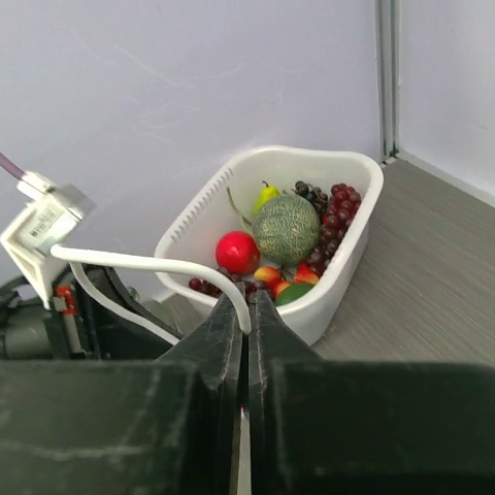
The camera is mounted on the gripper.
quick q: the red apple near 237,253 or the melon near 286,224, which is smaller in real life?
The red apple.
camera frame: the location of the red apple near 237,253 relative to the melon near 286,224, as left/right, up/down, forward/back distances?
7.8cm to the left, 4.6cm down, 4.7cm forward.
